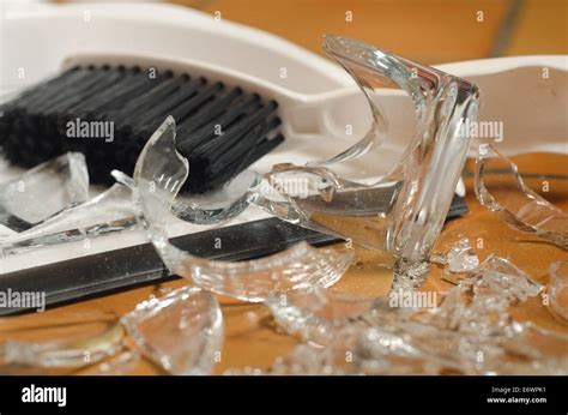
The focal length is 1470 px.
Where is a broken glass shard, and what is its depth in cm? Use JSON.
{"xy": [396, 190], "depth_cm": 49.0}
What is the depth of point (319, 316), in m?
0.457
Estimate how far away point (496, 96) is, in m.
0.546
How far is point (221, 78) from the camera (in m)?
0.603
